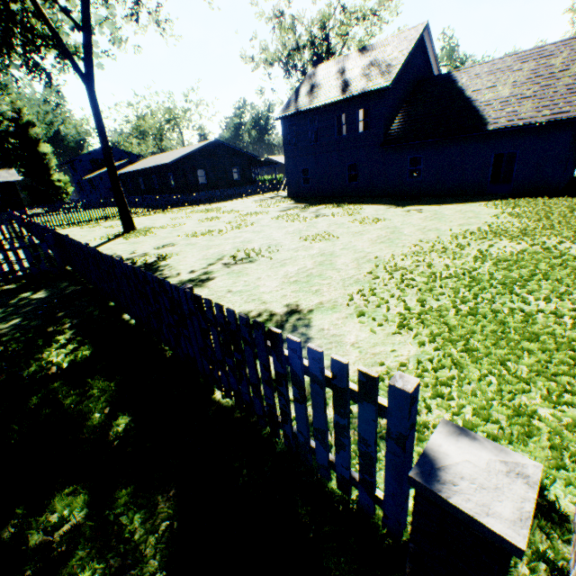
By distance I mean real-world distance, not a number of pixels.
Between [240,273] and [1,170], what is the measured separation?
4684 centimetres

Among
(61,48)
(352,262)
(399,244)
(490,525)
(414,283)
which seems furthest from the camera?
(61,48)

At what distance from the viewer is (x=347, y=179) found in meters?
23.6

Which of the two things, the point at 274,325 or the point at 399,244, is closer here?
the point at 274,325

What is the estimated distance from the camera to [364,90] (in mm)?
20266

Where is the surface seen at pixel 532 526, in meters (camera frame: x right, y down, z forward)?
(1.63, 1.59, 1.92)

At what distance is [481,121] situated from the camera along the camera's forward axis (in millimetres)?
16641

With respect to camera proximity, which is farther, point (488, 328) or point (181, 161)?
point (181, 161)

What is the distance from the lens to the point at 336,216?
14.9 m

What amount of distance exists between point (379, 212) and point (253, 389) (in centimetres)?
1374

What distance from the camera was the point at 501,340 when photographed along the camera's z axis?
12.3 ft

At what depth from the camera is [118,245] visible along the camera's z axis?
43.2 ft

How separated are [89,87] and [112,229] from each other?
785cm

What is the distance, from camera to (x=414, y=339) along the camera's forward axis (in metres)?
4.05

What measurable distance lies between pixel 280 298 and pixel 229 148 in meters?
35.9

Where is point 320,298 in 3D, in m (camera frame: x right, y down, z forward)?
(0.65, 0.20, 5.70)

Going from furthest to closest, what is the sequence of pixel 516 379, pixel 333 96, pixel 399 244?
1. pixel 333 96
2. pixel 399 244
3. pixel 516 379

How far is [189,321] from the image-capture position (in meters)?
3.34

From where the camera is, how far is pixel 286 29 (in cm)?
3353

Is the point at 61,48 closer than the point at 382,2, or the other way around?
the point at 61,48

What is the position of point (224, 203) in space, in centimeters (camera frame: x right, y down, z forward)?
(-632, -838, 2867)

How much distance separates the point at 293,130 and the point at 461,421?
28.1 meters

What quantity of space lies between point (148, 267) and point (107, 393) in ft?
20.4
